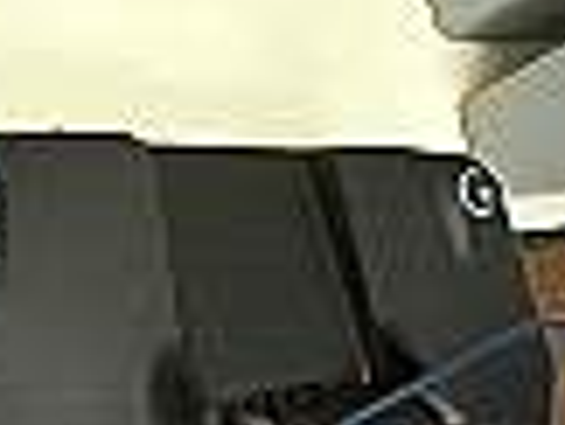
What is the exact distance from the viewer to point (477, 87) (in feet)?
3.890

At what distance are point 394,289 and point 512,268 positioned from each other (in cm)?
17.8

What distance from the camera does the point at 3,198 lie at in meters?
0.473

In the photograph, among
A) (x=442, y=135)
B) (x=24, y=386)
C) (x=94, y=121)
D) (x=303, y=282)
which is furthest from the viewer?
(x=442, y=135)

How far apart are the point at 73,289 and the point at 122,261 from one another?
0.044m

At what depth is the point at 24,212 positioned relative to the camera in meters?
0.477

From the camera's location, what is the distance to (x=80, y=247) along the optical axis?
19.18 inches

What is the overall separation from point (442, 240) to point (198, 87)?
0.425m

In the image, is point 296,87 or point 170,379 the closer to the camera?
point 170,379

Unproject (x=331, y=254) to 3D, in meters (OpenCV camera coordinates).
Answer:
(0.048, 0.042, 0.634)

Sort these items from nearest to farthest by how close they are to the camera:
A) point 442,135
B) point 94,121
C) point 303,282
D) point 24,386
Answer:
point 24,386, point 303,282, point 94,121, point 442,135

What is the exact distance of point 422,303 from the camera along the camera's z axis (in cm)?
62.8

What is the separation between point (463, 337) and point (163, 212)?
32.3 centimetres

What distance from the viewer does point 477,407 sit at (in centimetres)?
62.1

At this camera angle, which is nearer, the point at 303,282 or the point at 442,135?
the point at 303,282

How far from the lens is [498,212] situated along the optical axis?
73.0cm

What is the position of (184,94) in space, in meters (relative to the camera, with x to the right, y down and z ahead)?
(-0.139, -0.168, 0.892)

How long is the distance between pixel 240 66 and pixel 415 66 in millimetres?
325

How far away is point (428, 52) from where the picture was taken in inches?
44.33

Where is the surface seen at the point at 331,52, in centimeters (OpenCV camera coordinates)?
(7.7, -25.6, 100.9)

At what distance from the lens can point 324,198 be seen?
0.650 metres

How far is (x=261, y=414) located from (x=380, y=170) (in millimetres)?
309

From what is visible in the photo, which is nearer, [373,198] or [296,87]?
[373,198]
